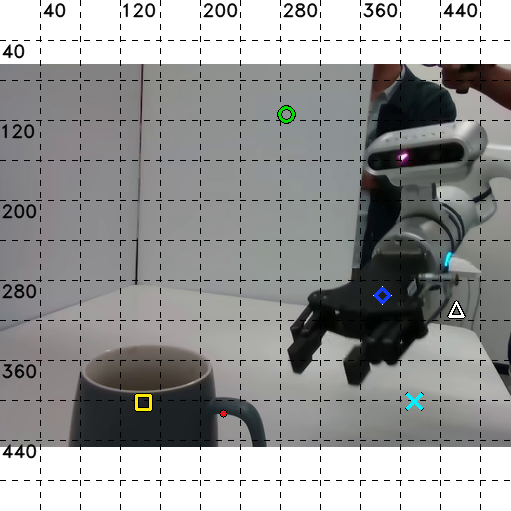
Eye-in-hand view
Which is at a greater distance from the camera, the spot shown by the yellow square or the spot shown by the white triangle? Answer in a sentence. For the spot shown by the yellow square versus the spot shown by the white triangle, the deeper object is the spot shown by the white triangle.
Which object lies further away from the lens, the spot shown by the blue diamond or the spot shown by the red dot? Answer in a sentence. Ranking the spot shown by the blue diamond and the spot shown by the red dot by depth, the farther comes out as the spot shown by the blue diamond.
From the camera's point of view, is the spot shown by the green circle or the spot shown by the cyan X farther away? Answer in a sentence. For the spot shown by the cyan X versus the spot shown by the green circle, the deeper object is the spot shown by the green circle.
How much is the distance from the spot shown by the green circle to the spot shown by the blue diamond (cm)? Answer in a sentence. Going straight from the spot shown by the green circle to the spot shown by the blue diamond covers 50.9 centimeters.
